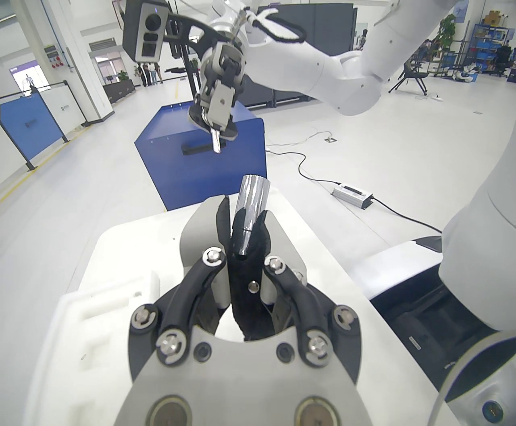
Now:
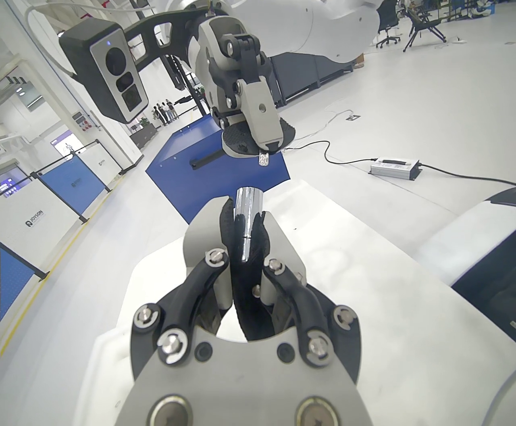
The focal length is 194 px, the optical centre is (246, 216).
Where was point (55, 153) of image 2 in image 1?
[13, 83]
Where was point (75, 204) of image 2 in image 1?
[25, 147]
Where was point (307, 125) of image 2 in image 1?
[289, 134]
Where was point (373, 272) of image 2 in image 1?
[316, 277]
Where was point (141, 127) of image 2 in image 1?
[117, 80]
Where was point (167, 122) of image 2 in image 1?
[149, 83]
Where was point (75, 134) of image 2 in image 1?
[41, 69]
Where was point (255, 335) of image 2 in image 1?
on the gripper
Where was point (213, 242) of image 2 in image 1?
moved
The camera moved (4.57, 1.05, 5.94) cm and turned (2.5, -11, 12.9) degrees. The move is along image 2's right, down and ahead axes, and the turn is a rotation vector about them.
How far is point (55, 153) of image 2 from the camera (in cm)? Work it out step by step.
In image 1: (13, 83)
Lens distortion: too large to triangulate
Depth by eye ≈ 472.8 cm
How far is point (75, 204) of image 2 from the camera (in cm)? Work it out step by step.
In image 1: (25, 147)
Lens distortion: too large to triangulate
Depth by eye ≈ 362.0 cm
